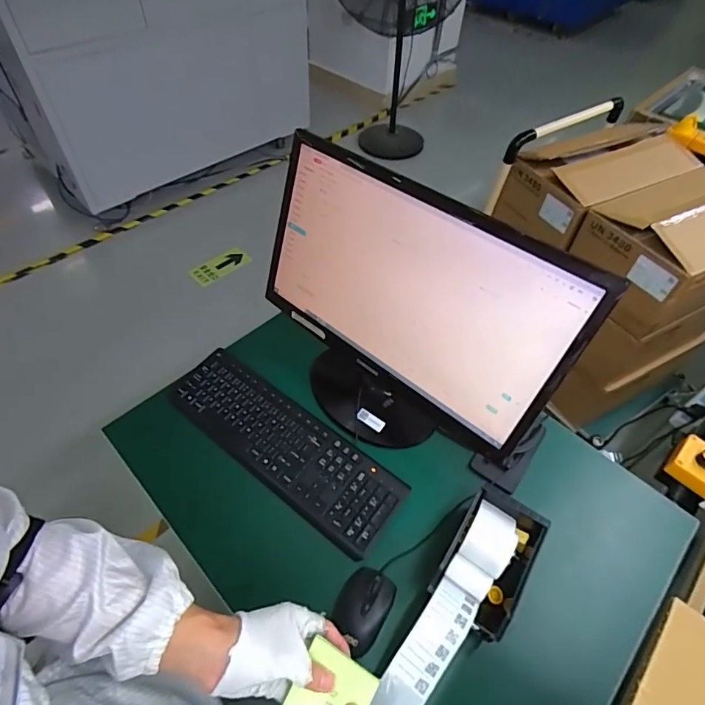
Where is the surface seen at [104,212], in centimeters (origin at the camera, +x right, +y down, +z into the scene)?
(-138.9, -78.4, 247.3)

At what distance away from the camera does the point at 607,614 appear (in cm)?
73.1

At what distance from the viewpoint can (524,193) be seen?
4.263 ft

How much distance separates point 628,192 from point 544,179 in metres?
0.213

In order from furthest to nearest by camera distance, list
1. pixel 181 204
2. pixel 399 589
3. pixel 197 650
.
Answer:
pixel 181 204, pixel 399 589, pixel 197 650

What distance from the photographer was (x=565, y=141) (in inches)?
50.96

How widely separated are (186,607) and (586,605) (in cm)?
63.7

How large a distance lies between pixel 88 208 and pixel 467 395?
2556 mm

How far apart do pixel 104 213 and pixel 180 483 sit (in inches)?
90.83

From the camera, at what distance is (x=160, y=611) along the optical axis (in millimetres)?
409

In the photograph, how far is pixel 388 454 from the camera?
0.781 metres

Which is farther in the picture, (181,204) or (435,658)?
(181,204)

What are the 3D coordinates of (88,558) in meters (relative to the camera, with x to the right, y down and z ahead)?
(-0.244, 0.189, 0.419)

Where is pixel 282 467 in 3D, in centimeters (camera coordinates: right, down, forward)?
(-11.6, 18.8, 75.0)

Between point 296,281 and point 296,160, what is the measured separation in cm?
20.5

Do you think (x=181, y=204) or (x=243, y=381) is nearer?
(x=243, y=381)

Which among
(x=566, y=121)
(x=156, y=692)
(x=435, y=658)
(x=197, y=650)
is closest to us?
(x=197, y=650)

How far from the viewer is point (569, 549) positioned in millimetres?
785

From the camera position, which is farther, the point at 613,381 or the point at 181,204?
the point at 181,204

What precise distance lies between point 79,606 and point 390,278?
53.3cm

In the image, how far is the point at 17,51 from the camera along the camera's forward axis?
2.019m

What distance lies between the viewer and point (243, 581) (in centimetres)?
68.7

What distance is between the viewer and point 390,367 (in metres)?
0.730
